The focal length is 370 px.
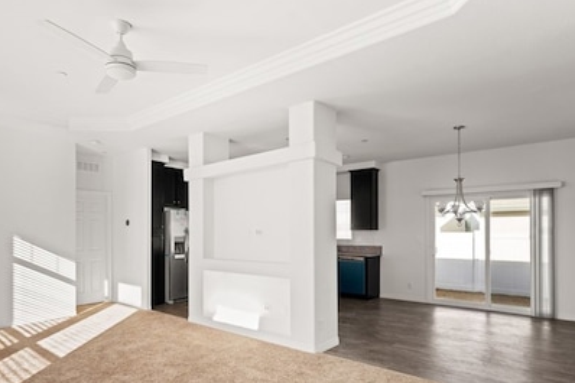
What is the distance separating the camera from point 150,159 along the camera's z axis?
20.3 feet

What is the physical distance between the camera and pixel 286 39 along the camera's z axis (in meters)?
3.26

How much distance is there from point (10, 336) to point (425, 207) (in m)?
7.05

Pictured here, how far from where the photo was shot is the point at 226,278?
4807mm

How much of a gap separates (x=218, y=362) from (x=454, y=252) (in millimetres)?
5199

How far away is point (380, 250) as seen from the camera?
7703 millimetres

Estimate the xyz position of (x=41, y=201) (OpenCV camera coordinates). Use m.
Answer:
(-3.65, 0.15, 5.04)

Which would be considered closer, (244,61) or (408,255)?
(244,61)

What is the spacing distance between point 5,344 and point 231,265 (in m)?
2.87

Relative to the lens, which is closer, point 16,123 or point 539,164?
point 16,123

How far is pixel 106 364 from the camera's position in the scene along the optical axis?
131 inches

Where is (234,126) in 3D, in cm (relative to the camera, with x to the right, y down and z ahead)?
(-75, -86, 508)

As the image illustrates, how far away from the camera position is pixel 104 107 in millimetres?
4740

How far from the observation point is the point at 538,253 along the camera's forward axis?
6225 mm

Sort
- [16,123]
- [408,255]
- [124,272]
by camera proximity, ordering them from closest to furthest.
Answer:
[16,123], [124,272], [408,255]

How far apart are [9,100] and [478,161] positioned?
7.22 metres

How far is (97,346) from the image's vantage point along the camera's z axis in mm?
3871

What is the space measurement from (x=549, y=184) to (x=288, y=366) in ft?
16.8

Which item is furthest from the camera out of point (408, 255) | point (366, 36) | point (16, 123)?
point (408, 255)

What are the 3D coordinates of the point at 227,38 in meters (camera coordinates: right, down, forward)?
(-0.53, -1.26, 3.19)

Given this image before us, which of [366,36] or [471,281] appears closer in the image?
[366,36]

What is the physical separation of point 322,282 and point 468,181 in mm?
4084

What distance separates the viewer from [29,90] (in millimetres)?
4062
